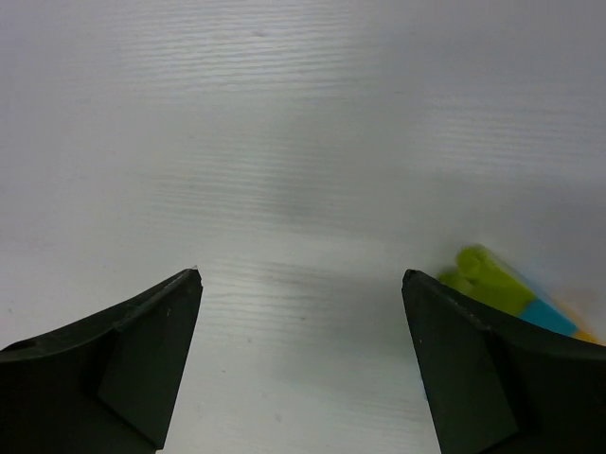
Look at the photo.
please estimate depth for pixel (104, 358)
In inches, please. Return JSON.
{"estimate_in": 3.2}
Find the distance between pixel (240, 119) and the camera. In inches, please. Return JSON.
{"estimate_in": 7.2}
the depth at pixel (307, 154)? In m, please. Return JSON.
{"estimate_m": 0.178}
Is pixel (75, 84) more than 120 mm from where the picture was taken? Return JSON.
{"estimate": true}
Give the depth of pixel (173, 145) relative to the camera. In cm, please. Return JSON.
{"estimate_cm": 19.3}
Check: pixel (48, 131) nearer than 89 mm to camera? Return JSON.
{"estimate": false}
